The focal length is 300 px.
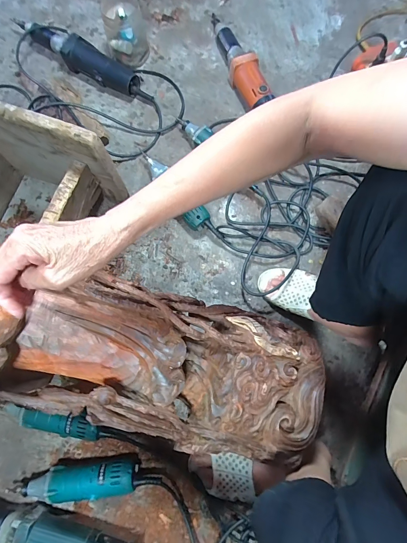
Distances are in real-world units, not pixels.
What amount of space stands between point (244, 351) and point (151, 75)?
73.9 centimetres

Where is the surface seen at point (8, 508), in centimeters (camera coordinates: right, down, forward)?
(-35.1, 42.5, 52.5)

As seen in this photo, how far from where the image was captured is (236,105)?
2.471ft

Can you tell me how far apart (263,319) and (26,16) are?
103.2 centimetres

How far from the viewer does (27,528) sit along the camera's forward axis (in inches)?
18.45

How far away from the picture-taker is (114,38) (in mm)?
716

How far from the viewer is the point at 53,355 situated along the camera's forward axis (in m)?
0.372

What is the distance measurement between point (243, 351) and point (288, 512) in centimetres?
17.4

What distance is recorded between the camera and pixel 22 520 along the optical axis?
0.479 m

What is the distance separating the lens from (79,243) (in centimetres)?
26.5

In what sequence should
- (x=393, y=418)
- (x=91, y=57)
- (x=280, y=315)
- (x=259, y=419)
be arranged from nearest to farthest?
(x=393, y=418), (x=259, y=419), (x=280, y=315), (x=91, y=57)

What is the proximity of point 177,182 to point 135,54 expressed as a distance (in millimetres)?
687

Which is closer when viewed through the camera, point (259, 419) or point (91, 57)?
point (259, 419)

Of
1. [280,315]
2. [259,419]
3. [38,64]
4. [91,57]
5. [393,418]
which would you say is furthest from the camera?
[38,64]

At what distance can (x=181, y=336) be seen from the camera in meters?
0.406

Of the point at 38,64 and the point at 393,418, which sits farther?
the point at 38,64

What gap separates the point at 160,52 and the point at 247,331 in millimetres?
781

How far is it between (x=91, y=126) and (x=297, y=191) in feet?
1.663

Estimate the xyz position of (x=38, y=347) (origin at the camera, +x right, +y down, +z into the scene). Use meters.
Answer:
(-0.205, 0.095, 0.366)

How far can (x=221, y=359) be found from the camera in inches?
16.24

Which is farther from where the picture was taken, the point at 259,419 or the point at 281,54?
the point at 281,54

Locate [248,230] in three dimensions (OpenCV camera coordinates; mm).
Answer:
(101, -93, 678)

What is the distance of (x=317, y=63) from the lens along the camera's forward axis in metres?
0.786
